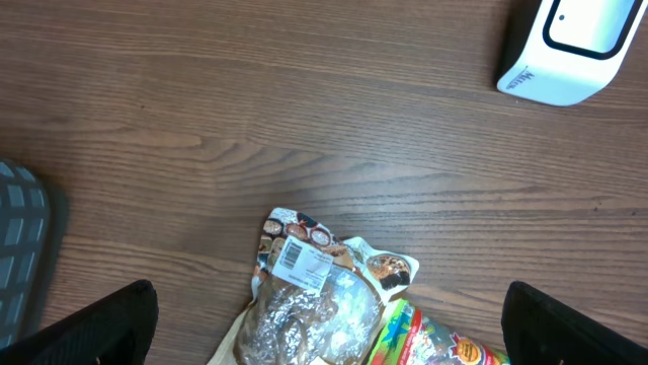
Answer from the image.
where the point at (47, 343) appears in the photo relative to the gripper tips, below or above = below
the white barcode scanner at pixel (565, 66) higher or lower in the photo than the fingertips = higher
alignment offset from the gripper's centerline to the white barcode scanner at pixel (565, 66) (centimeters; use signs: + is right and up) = (22, 4)
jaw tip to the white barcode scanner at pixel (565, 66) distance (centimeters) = 34
